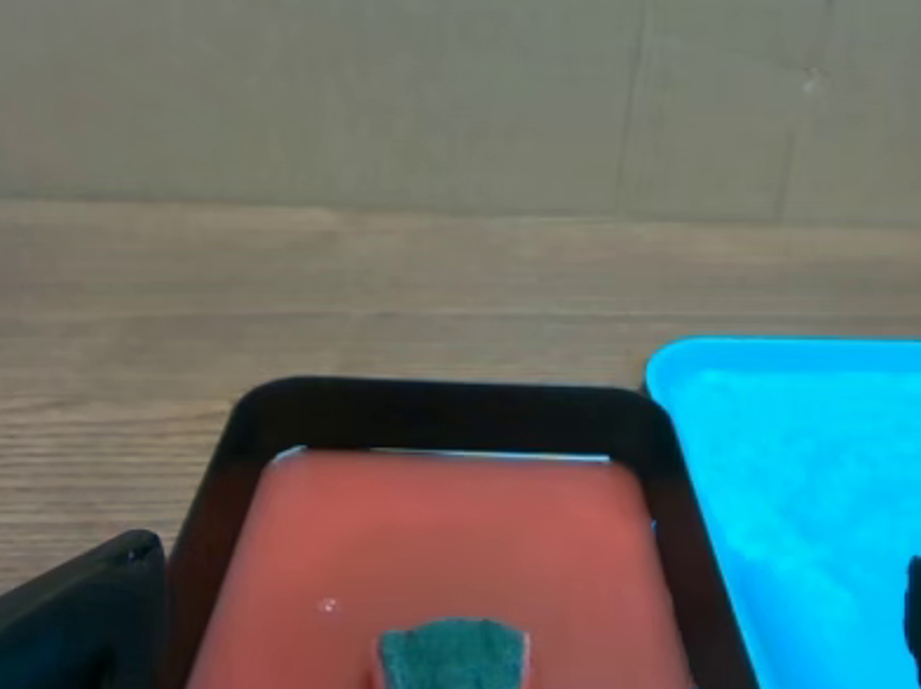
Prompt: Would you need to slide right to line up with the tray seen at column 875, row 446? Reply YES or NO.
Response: YES

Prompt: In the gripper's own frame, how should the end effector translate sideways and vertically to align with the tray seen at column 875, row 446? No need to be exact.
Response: right: 0.17 metres, then down: 0.16 metres

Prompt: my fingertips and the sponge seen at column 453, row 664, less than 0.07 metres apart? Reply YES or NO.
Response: NO

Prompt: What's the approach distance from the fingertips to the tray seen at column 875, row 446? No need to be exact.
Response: 0.25 metres

